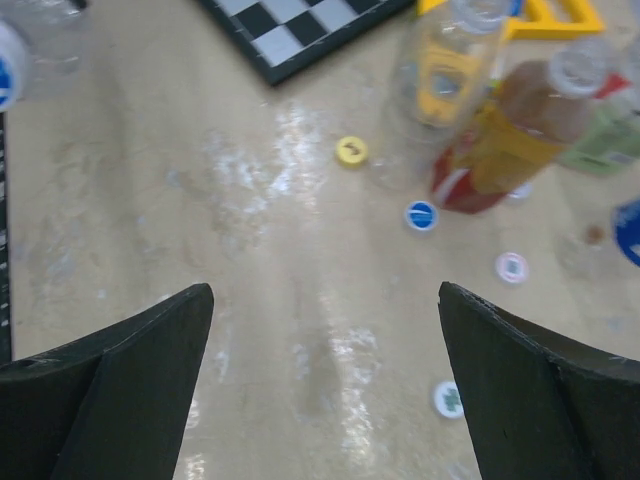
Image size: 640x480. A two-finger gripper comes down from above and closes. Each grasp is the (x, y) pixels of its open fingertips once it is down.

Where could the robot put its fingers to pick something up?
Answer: [[496, 245], [518, 293]]

